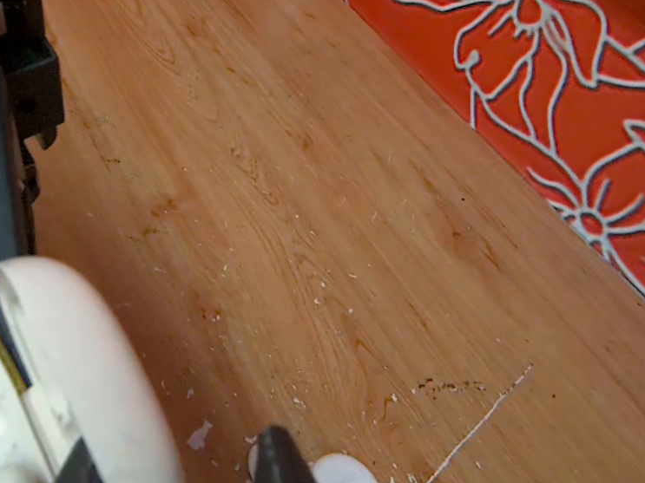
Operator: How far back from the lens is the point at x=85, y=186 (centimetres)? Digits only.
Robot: 43.2
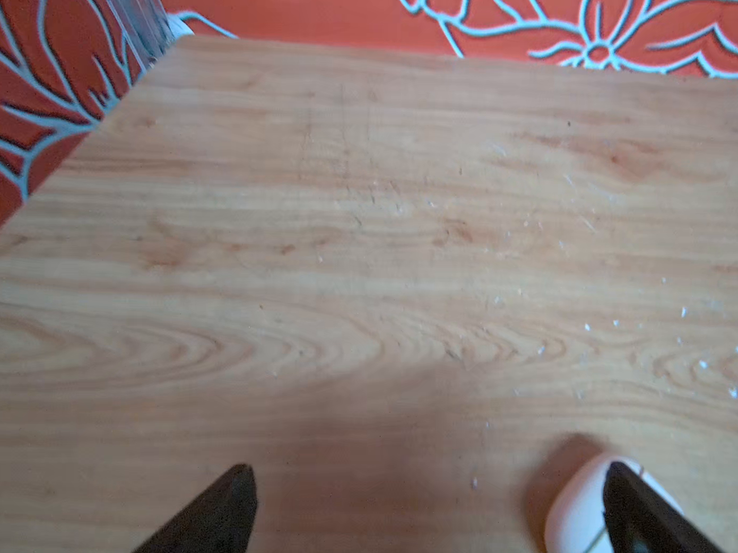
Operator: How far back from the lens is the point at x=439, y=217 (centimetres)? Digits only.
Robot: 24.9
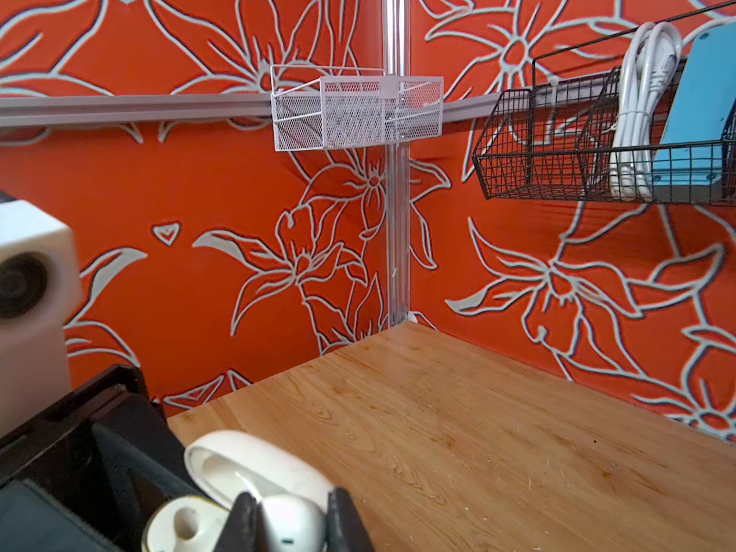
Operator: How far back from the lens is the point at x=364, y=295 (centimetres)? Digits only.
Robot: 86.9
